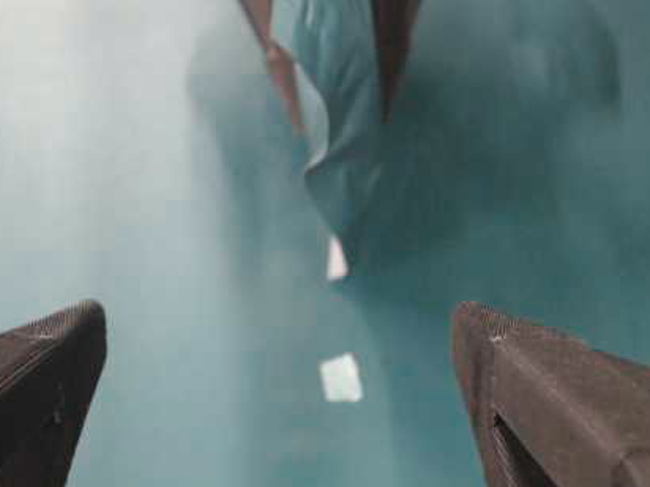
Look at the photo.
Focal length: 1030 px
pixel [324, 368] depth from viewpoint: 35.5 cm
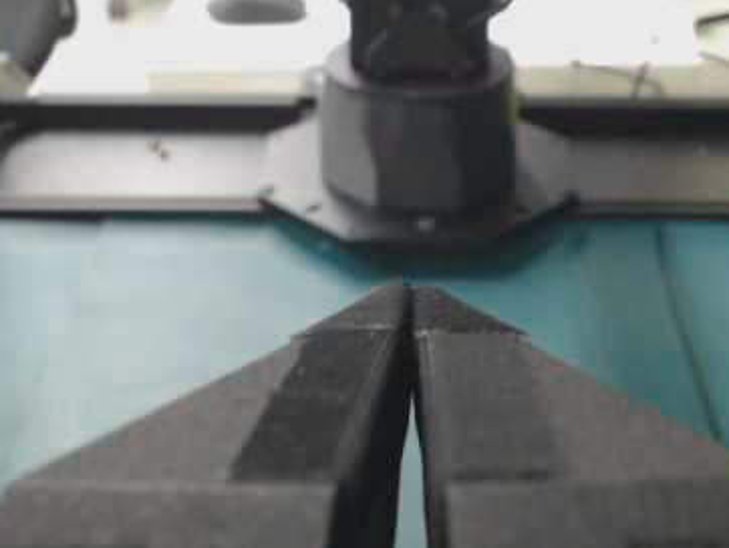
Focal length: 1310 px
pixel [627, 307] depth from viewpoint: 71.5 cm
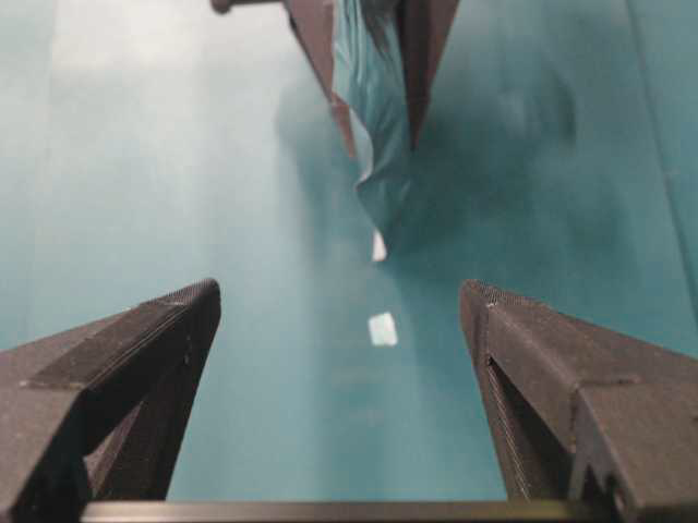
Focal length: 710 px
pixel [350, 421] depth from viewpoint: 34.2 cm
